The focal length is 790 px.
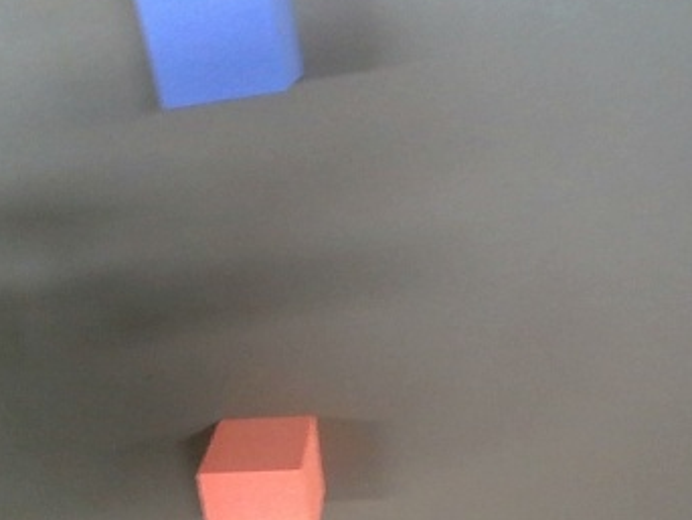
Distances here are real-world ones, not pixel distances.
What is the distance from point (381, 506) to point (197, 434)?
0.13 m

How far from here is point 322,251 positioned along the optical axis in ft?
1.49

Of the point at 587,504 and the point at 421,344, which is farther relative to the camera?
the point at 587,504

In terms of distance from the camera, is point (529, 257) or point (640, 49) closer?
point (640, 49)

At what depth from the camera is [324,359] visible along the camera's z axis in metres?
0.48

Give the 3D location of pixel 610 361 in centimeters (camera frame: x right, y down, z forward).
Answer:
(15.9, 6.1, 46.3)

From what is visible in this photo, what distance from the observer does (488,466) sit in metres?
0.50

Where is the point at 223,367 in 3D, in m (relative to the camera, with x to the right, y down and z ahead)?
(-0.076, 0.067, 0.486)

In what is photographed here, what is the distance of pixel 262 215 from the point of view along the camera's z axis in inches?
17.64

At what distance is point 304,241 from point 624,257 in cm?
18.2

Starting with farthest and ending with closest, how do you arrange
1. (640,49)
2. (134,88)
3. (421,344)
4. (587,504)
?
(587,504)
(421,344)
(134,88)
(640,49)

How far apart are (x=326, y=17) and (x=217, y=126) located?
3.27 inches

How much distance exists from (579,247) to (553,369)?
7.8cm

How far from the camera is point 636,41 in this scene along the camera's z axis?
1.305ft

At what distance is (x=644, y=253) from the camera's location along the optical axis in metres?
0.44

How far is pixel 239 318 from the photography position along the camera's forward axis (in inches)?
18.61

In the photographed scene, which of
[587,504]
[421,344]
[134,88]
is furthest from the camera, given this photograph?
[587,504]

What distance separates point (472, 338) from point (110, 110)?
0.24m

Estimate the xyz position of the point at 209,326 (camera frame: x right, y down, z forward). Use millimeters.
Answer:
(-82, 41, 476)

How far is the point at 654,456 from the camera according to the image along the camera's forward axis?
1.588ft

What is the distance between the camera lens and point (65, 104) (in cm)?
43.5

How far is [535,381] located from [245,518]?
0.19 m

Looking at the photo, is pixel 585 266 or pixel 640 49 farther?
pixel 585 266
